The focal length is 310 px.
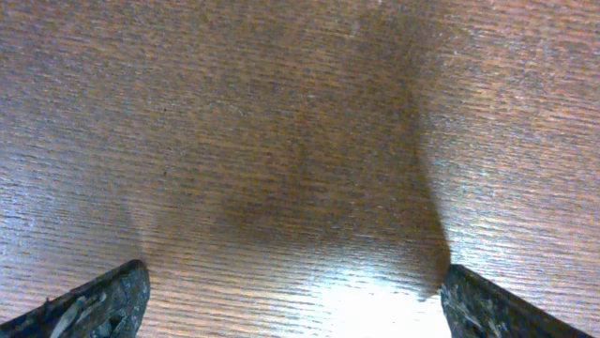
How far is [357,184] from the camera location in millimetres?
96

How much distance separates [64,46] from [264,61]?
5.9 centimetres

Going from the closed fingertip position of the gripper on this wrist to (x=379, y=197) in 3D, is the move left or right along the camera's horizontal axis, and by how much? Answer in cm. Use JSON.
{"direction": "right", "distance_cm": 2.6}

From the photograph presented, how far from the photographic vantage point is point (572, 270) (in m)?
0.101

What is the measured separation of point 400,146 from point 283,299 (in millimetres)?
63

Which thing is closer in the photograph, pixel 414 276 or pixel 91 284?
pixel 91 284

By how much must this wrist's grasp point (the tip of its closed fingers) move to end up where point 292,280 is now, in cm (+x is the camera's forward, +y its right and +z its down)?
(0.7, -0.2, 0.2)

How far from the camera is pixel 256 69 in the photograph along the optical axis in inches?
3.51

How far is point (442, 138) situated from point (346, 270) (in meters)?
0.052

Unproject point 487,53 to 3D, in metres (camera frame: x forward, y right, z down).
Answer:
(0.089, 0.056, -0.034)

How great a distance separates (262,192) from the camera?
9.6 cm

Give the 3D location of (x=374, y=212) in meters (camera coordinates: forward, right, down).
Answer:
(0.097, 0.025, 0.014)

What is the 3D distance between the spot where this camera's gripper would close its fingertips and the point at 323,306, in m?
0.017

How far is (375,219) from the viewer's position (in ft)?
0.320

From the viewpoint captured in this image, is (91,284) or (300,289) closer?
(91,284)

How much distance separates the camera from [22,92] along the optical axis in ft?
0.295

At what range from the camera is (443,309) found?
95 mm

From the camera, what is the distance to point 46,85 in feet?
0.294

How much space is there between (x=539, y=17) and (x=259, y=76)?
3.25 inches

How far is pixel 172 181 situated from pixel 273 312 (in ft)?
0.181

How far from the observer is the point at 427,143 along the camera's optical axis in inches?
3.67

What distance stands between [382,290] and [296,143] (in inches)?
2.26

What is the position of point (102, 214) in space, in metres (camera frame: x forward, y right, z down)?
(0.097, -0.063, 0.015)
